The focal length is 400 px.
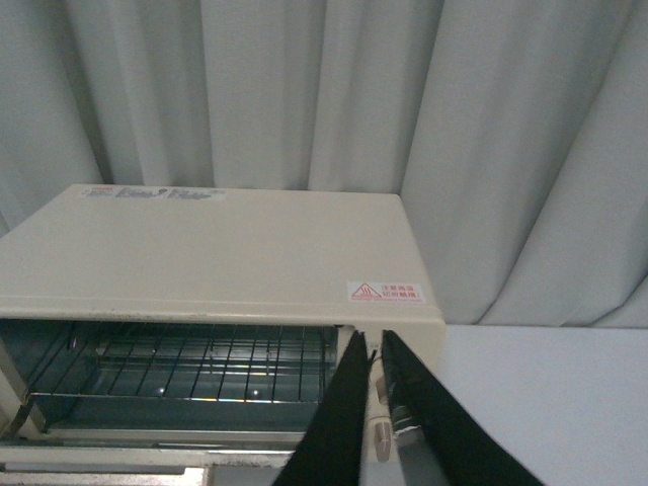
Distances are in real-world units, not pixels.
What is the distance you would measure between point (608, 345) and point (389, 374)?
0.606m

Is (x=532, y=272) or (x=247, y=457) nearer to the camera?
(x=247, y=457)

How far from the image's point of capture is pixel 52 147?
0.402 metres

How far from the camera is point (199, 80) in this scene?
38.2 cm

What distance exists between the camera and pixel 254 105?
0.381m

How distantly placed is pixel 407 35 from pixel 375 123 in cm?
8.1

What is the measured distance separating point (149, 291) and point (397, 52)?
291mm

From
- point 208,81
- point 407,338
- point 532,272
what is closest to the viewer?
point 407,338

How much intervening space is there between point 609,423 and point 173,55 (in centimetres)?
59.5

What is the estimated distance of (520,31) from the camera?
343 millimetres

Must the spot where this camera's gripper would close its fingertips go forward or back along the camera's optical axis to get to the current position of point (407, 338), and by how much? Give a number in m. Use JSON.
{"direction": "forward", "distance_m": 0.180}

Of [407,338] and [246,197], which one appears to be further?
[246,197]

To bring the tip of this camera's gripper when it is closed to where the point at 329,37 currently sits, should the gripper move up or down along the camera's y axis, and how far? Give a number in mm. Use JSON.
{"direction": "up", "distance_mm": 204}

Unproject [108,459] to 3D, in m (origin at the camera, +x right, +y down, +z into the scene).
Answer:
(-0.127, 0.125, 0.235)

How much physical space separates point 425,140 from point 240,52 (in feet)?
0.625

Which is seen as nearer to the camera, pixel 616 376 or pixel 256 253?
pixel 256 253

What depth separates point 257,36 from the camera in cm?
34.4

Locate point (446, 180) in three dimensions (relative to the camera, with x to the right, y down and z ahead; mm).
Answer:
(128, -71, 423)

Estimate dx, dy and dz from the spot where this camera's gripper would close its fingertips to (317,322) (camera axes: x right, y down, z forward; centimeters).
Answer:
(-1.3, 2.8, 17.3)

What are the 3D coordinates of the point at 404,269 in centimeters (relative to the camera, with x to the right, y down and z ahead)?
(6.4, 1.8, 32.2)

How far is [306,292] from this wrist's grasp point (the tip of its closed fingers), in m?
0.195

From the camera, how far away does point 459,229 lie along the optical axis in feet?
1.519

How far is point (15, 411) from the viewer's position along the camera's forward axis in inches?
12.41

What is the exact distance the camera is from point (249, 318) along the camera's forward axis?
27.2 cm

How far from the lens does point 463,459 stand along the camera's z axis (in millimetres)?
60

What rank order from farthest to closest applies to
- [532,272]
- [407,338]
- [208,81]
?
[532,272] → [208,81] → [407,338]

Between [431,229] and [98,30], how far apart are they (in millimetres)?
382
